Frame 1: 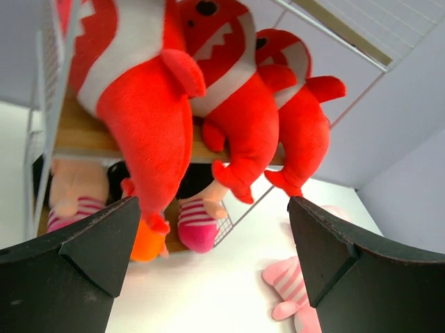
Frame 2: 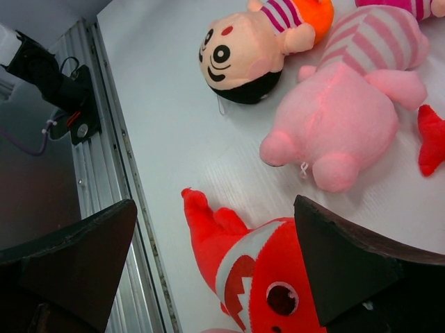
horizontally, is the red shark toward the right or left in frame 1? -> left
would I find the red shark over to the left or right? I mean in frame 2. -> right
